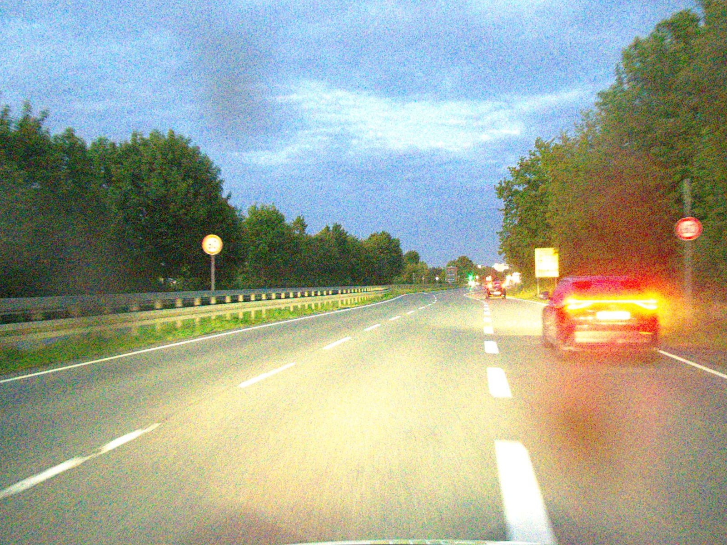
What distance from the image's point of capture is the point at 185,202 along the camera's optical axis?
5453 cm

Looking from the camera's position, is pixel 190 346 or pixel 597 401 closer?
pixel 597 401

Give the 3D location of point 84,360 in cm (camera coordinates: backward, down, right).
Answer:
(-1395, 157, -523)

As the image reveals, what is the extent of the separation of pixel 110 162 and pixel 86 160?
909 cm

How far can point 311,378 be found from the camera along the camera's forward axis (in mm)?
11380

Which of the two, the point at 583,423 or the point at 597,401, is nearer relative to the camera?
the point at 583,423

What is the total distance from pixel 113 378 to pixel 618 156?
36863 millimetres

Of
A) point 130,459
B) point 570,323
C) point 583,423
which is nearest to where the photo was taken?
point 130,459

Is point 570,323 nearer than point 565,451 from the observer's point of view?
No

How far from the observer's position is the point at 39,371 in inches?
483

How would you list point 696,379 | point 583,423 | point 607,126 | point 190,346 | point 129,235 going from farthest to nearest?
point 129,235
point 607,126
point 190,346
point 696,379
point 583,423

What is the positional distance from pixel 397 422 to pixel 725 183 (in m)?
18.9

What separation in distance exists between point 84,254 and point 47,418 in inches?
1591

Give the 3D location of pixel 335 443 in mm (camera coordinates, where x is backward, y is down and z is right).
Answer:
(-6817, 1506, -263)

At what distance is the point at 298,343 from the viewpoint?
17.7 m

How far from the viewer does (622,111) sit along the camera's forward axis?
1566 inches

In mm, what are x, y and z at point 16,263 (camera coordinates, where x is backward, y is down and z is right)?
(-43633, -492, -20291)

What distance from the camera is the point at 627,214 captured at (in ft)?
130

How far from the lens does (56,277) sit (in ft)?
152

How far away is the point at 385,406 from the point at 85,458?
3.59 m

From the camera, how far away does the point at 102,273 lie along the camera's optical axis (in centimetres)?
5335

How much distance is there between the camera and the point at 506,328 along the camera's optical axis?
23362mm

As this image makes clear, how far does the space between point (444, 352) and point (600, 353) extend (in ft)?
12.1
